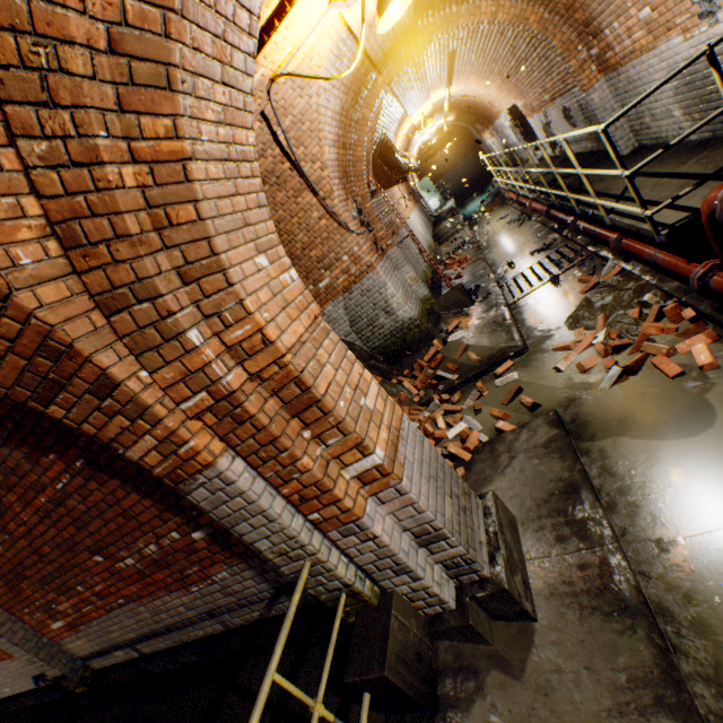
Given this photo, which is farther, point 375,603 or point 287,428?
point 375,603

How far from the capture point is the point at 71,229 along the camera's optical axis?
66.0 inches

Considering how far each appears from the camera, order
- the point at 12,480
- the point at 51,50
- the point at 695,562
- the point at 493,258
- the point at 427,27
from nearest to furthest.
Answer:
the point at 51,50 < the point at 695,562 < the point at 12,480 < the point at 427,27 < the point at 493,258

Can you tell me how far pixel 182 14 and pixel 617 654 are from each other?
12.6 ft

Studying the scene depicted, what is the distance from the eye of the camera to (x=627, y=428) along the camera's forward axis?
133 inches

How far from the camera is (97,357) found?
1804 mm

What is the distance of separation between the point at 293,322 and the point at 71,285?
1100 millimetres

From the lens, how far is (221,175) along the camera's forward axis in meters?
1.84

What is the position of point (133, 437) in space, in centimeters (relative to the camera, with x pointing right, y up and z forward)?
(-133, -45, 212)

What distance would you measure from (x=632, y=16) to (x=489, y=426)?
533 cm

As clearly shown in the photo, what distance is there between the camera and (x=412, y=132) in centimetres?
1566

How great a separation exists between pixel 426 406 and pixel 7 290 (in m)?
5.55

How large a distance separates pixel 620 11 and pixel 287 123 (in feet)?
14.5

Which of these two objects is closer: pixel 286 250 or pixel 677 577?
pixel 677 577

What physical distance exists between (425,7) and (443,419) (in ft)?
20.5

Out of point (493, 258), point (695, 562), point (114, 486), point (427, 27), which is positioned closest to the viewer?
point (695, 562)

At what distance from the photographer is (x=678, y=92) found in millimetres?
4562

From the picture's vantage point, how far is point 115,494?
2854mm

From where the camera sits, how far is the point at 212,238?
1744 millimetres

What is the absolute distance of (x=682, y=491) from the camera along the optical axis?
8.77 ft

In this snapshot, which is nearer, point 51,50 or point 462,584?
point 51,50

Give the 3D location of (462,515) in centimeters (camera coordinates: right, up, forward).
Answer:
(75, -114, 268)

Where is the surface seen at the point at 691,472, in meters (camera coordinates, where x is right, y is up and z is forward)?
(2.50, -0.84, 2.73)
